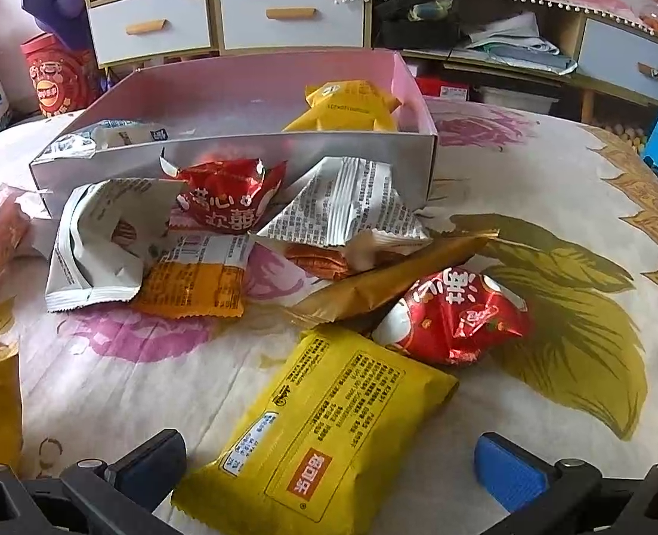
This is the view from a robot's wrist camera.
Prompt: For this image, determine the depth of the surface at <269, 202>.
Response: 9.2 in

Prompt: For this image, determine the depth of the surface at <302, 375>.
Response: 5.6 in

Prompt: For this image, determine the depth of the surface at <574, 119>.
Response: 45.3 in

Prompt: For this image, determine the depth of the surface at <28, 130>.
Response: 16.5 in

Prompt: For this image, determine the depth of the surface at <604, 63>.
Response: 35.6 in

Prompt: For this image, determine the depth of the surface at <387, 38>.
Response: 39.0 in

